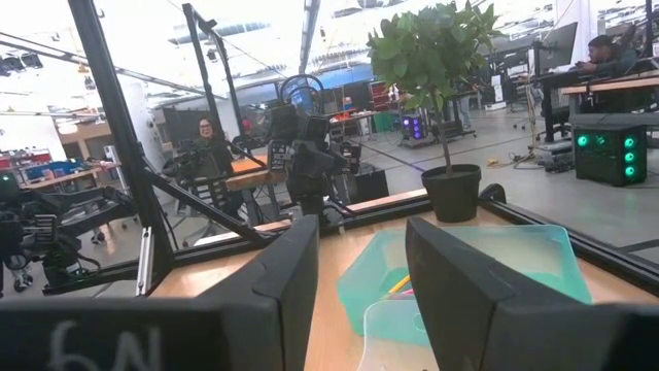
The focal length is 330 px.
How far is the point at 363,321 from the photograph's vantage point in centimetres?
40.5

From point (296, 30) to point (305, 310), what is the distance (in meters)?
5.327

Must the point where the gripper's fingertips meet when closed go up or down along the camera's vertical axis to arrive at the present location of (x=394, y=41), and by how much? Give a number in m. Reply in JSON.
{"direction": "up", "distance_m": 0.269}

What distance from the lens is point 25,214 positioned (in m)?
0.740

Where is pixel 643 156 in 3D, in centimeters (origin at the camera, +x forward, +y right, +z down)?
(296.6, 280.4, -27.0)

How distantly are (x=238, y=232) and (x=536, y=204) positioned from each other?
3.054 meters

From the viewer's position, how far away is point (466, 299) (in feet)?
0.231

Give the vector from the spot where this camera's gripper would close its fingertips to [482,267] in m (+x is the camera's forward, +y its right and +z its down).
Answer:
(-0.035, 0.024, -0.001)

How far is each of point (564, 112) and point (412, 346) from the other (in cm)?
455.3

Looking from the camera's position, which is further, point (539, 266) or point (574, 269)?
point (539, 266)

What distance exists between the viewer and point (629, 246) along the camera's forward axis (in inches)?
82.08

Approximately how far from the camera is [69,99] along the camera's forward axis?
4223mm

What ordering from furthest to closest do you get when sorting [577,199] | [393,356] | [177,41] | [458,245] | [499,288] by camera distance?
[177,41] → [577,199] → [393,356] → [458,245] → [499,288]

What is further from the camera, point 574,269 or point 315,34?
point 315,34

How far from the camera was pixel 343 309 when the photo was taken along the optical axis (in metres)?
0.469

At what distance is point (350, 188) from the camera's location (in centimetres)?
264.7

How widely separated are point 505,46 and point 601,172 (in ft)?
7.769

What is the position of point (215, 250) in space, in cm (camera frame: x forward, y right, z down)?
(78.8, -25.9, 15.0)

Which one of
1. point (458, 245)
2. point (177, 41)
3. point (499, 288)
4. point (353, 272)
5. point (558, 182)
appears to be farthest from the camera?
point (177, 41)

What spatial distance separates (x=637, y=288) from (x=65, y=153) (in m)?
5.295

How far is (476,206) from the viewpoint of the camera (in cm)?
69.8

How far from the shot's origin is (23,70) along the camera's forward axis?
3925mm

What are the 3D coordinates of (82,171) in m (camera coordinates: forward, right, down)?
(3.740, -2.725, -0.168)

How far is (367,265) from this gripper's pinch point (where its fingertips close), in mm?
381

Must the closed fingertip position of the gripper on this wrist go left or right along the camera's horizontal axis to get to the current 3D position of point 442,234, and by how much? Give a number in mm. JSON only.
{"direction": "right", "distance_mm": 22}

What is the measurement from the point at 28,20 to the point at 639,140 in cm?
625.6
